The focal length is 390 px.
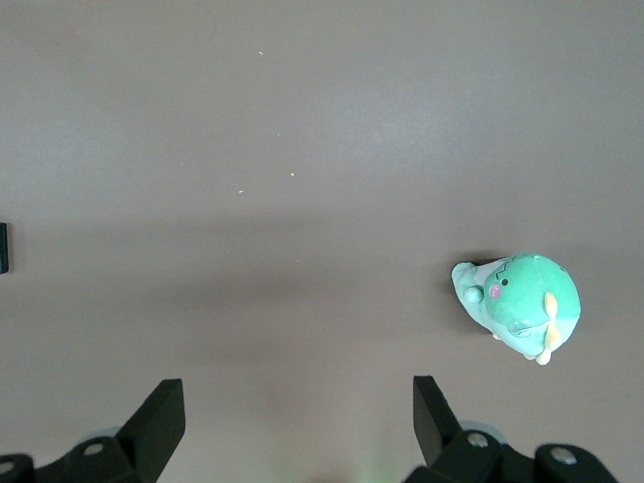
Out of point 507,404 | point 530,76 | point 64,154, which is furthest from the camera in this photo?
point 507,404

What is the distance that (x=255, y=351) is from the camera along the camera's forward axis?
65.1cm

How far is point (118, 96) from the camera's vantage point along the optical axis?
580 mm

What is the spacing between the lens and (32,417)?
0.690 meters

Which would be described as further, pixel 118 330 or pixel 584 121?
pixel 118 330

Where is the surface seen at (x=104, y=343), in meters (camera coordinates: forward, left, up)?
(0.658, 0.376, -0.171)

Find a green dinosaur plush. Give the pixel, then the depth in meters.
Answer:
(523, 304), 0.443 meters

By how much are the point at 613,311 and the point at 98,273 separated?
32.81 inches

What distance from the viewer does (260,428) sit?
67.9cm

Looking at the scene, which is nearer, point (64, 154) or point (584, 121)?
point (584, 121)

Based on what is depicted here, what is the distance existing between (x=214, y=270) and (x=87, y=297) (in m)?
0.225

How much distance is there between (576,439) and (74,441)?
881mm

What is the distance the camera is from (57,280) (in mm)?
640

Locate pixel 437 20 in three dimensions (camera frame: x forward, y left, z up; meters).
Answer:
(0.543, -0.158, 0.313)

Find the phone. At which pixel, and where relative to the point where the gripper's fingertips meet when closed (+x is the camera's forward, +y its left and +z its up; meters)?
[2,248], offset (0.453, 0.504, 0.052)

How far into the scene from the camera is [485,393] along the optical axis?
65.0 cm

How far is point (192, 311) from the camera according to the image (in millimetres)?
641

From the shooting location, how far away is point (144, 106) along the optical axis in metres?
0.581

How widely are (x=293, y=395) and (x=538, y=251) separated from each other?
464 millimetres
